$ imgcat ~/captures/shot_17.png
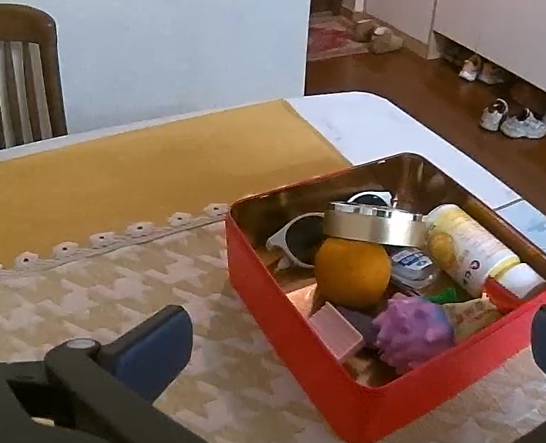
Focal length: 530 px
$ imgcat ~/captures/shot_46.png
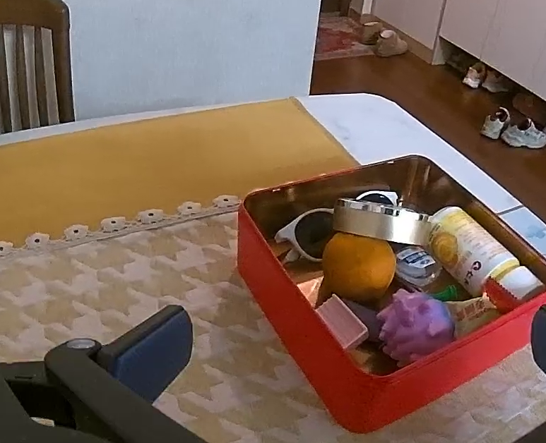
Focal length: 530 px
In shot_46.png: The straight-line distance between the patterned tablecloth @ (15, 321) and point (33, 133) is 11 inches.
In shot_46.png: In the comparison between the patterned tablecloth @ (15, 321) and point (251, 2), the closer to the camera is the patterned tablecloth @ (15, 321).
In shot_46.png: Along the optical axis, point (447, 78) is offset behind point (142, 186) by 82 inches.
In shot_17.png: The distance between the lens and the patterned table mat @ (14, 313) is 15 inches.
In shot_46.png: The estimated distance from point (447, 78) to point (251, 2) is 64 inches.
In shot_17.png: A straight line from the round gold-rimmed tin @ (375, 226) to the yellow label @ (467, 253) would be 3 inches long.
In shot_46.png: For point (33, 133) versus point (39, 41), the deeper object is point (39, 41).
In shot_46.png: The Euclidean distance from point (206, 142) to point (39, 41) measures 25 inches.
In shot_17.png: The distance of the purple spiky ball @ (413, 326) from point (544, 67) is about 82 inches.
